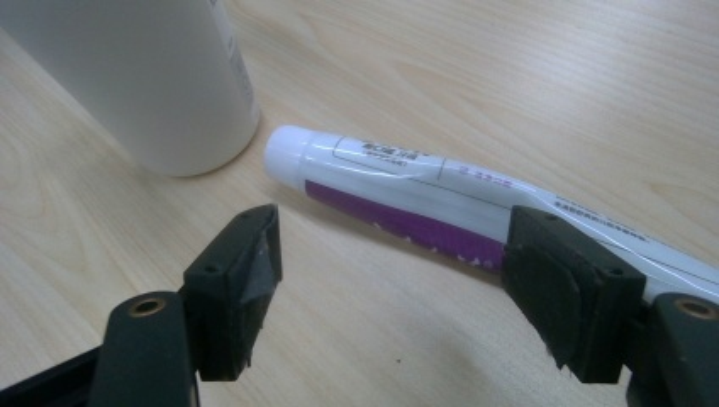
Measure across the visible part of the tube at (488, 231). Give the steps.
Actual size ≈ 3.6 cm
Opposite edges: (478, 265), (507, 176)
Apparent size = √((507 − 478)² + (265 − 176)²) = 94 px
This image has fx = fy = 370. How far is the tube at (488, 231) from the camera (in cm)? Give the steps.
Distance = focal length × actual size / apparent size = 370 × 3.6 / 94 = 14.2 cm
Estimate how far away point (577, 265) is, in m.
0.070
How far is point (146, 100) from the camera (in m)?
0.143
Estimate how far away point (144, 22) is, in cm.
12.1
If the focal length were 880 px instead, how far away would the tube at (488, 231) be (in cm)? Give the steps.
Distance = focal length × actual size / apparent size = 880 × 3.6 / 94 = 33.7 cm
